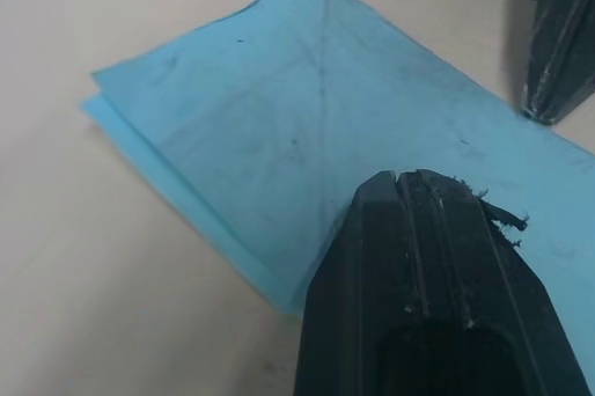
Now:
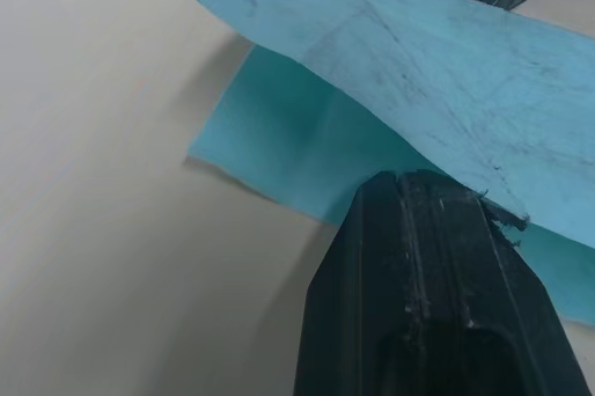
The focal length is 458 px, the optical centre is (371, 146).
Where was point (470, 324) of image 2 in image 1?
on the gripper
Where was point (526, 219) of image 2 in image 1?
on the gripper
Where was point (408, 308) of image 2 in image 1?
on the gripper
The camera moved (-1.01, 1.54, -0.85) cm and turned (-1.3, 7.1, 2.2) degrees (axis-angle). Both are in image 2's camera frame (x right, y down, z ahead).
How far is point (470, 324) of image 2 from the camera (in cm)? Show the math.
Same point in image 1: it moves with the camera, so can't triangulate
Depth by eye ≈ 5.6 cm
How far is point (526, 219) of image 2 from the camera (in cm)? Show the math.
Same point in image 1: it moves with the camera, so can't triangulate
Depth by eye ≈ 8.4 cm
